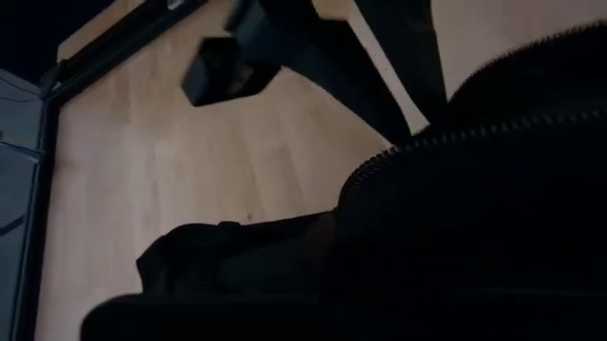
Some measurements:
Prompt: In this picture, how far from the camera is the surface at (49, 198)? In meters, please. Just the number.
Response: 0.472

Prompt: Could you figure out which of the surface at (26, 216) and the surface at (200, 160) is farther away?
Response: surface at (26, 216)

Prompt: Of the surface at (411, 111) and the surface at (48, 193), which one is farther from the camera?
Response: surface at (48, 193)

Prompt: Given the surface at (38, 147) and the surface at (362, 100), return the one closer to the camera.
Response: surface at (362, 100)

